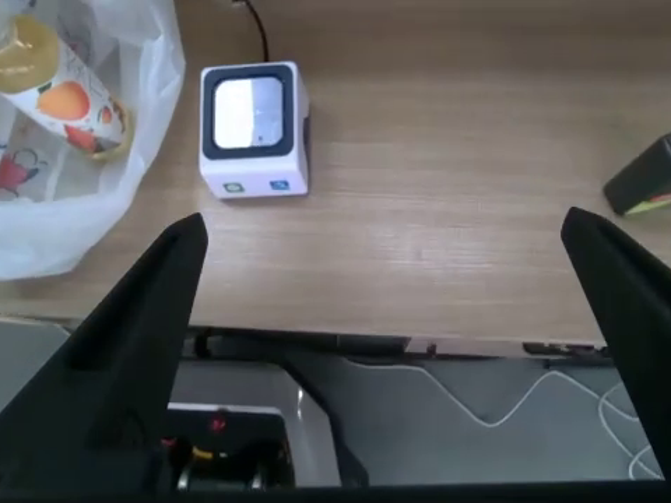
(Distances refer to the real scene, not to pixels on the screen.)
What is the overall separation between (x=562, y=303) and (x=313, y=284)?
0.23 metres

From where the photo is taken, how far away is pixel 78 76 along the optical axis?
15.94 inches

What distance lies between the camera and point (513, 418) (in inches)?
41.48

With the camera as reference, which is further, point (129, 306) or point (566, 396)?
point (566, 396)

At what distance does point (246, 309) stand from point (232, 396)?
1.674 ft

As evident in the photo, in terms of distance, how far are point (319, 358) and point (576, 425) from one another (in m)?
0.62

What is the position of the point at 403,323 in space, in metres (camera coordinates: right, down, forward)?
(0.063, 0.065, 0.416)

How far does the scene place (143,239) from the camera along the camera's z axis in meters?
0.46

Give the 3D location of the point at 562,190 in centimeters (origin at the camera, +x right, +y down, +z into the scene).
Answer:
(22.0, -5.9, 43.5)

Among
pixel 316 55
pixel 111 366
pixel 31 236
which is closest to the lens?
pixel 111 366

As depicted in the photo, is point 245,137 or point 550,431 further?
point 550,431

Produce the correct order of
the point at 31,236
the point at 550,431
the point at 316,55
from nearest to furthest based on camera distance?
the point at 31,236, the point at 316,55, the point at 550,431

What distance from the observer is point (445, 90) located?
478 mm

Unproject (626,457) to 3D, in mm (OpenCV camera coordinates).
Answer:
(661, 467, 1012)

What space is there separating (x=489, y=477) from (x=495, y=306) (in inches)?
31.47

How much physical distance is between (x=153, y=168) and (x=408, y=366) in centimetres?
81.3

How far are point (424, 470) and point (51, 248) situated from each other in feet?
3.06

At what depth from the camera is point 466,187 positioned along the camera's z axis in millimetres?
445

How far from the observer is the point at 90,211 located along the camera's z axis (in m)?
0.40

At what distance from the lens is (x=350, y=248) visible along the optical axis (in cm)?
44.0

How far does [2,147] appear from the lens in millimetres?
473

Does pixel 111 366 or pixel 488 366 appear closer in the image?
pixel 111 366

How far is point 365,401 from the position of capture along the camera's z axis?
1.10 m
